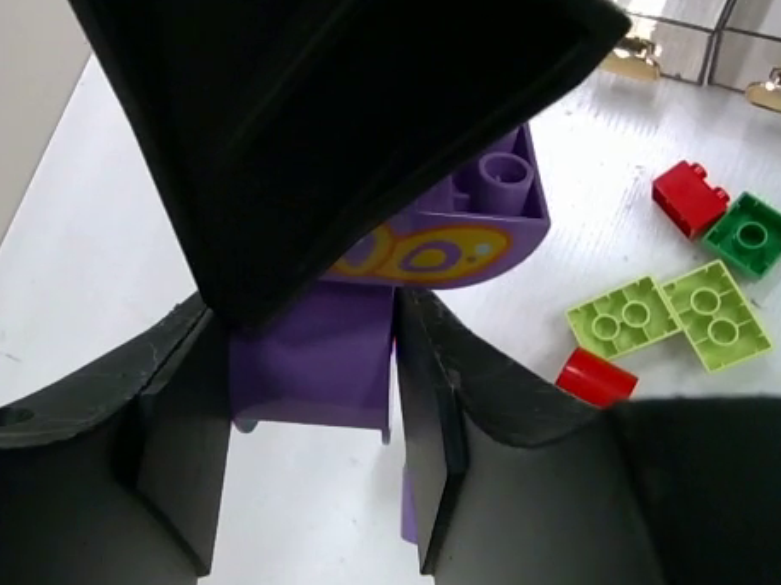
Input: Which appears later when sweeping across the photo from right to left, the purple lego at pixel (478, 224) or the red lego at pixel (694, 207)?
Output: The purple lego.
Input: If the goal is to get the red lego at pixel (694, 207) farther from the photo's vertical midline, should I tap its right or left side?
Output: Left.
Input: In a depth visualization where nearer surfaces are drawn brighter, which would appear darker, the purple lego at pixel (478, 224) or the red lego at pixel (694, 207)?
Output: The red lego.
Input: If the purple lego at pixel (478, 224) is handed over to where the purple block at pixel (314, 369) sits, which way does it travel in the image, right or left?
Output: Left.
